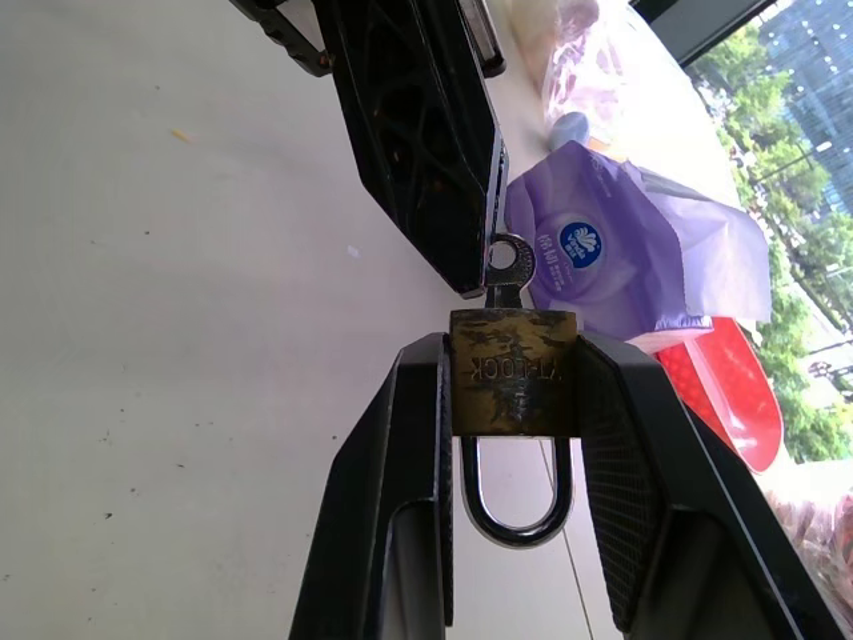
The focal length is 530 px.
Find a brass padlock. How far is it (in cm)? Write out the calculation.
Location: (511, 366)
Opposite edges: (513, 309), (513, 435)
Size in pixels = 435 - 309 = 126 px
True size ~ 2.3 cm
Depth = focal length * true size / size in pixels = 530 * 2.3 / 126 = 9.7 cm
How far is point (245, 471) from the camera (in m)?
0.172
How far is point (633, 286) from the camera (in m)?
0.275
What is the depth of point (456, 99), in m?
0.097
